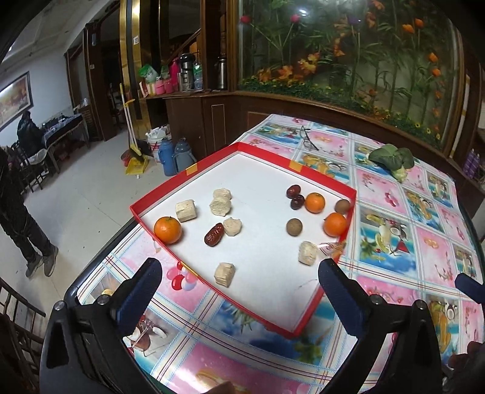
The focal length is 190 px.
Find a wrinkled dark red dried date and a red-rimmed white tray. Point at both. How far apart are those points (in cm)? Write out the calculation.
Wrinkled dark red dried date: at (212, 237), depth ≈ 21.4 cm
Red-rimmed white tray: at (278, 290), depth ≈ 17.9 cm
Difference across the image ≈ 8.9 cm
Depth difference = 21.4 - 17.9 = 3.5 cm
Distance = √(difference across the image² + depth difference²) = √(8.9² + 3.5²) = 9.6 cm
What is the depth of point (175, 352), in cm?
13.0
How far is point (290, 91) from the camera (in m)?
1.088
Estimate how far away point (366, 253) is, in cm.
21.3
